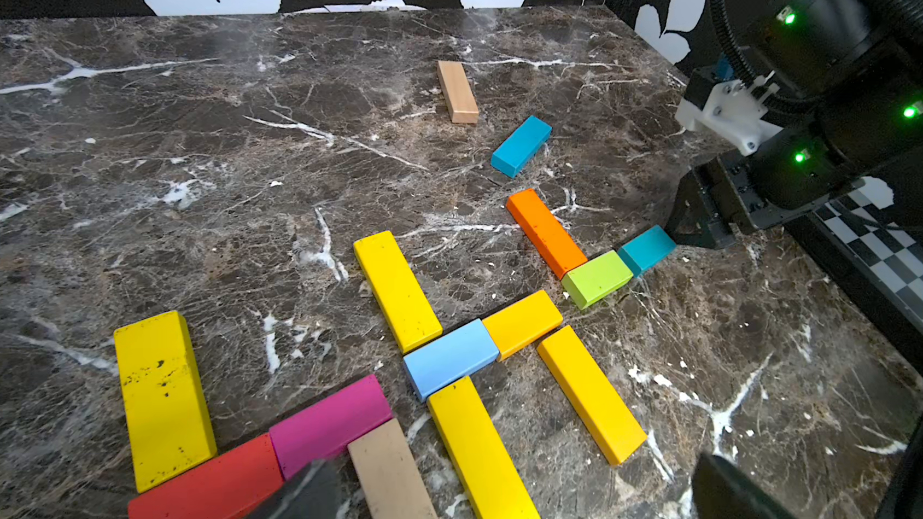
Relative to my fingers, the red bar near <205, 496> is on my left.
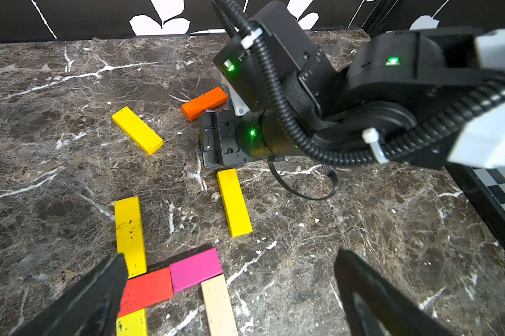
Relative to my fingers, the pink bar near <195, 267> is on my left.
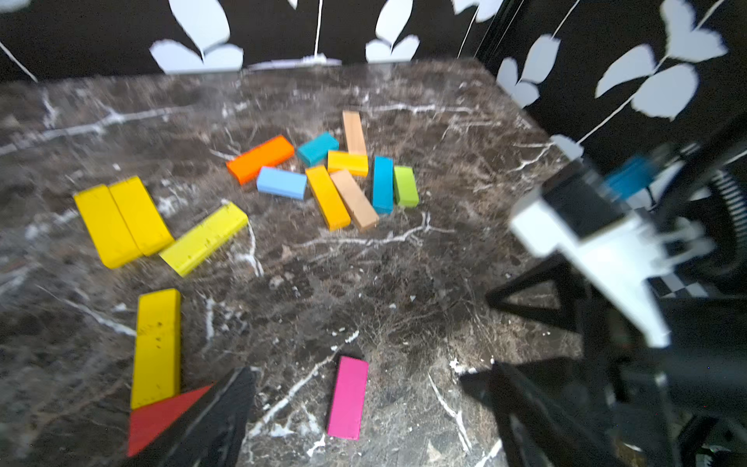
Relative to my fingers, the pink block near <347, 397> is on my left.
